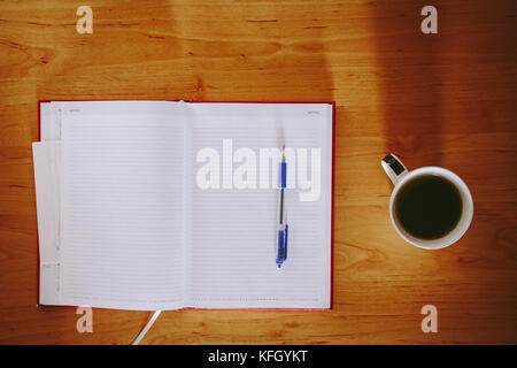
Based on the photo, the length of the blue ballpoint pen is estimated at 12.9 cm.
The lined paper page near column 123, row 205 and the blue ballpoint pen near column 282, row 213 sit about 16.7 cm from each other.
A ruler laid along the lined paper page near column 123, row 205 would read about 21.5 cm.
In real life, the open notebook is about 31.1 cm long.
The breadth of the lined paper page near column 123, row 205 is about 12.5 cm.
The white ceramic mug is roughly 7.8 cm across.
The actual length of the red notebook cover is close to 32.0 cm.
